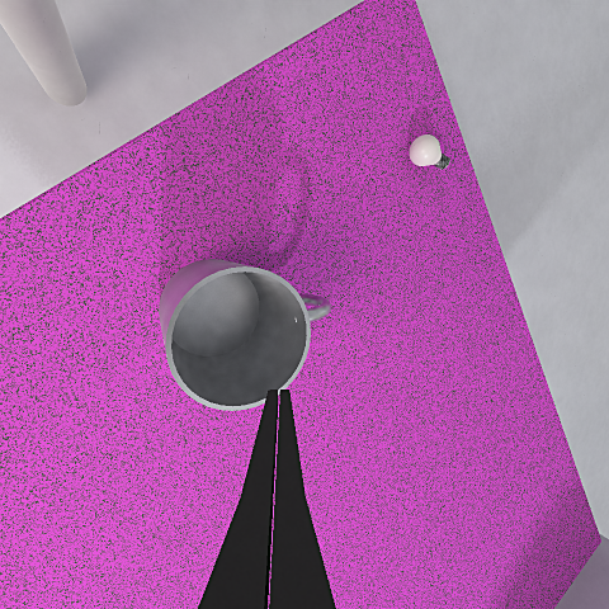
[request] vertical gripper-frame offset to the bulb?
1: down: 12.3 cm 2: up: 12.3 cm
[reply] 2
[request] What's the sideways correction so the jaws line up with the mug?
1: left: 4.5 cm 2: right: 4.5 cm
[reply] 1
[request] Tell the distance of the fingers tips to the spot at pixel (56, 414).
1: 21.4 cm 2: 42.5 cm 3: 84.7 cm
[reply] 1
[request] If the end effector wanted to touch the spot at pixel (418, 55), how should it shift along each of its own axes?
1: right: 13.5 cm, up: 21.7 cm and forward: 26.8 cm 2: left: 13.5 cm, down: 21.7 cm and forward: 26.8 cm 3: left: 13.5 cm, up: 21.7 cm and forward: 26.8 cm 4: right: 13.5 cm, down: 21.7 cm and forward: 26.8 cm
[reply] 1
